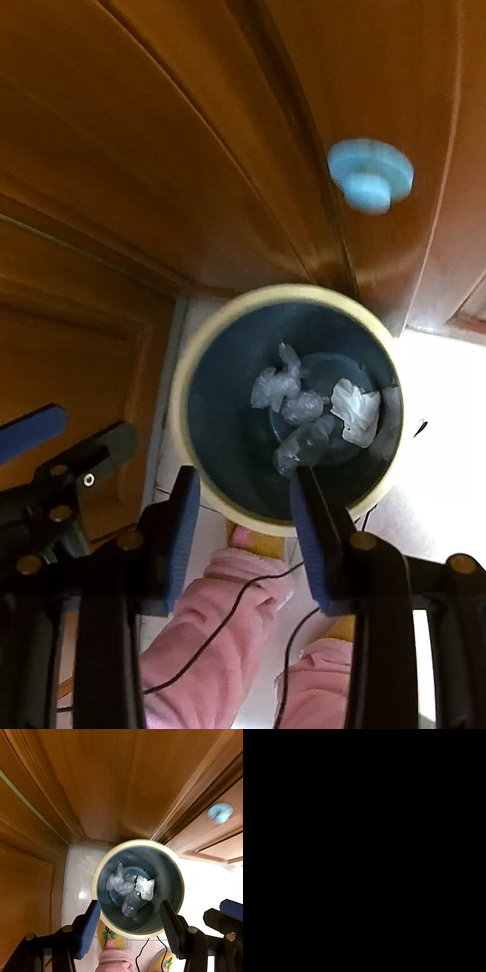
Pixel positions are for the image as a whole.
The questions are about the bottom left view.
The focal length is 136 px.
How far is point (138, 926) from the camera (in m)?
0.357
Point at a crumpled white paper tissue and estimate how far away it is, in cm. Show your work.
Pixel: (146, 888)
Edge pixels: (142, 899), (147, 879)
Size in pixels = sqrt((147 - 142)**2 + (899 - 879)**2) = 21 px
True size ~ 7.4 cm
Distance from the camera = focal length * true size / size in pixels = 136 * 7.4 / 21 = 47.9 cm
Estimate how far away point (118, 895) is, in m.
0.487
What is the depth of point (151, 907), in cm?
44.7
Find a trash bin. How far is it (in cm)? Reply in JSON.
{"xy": [181, 883], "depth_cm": 33.1}
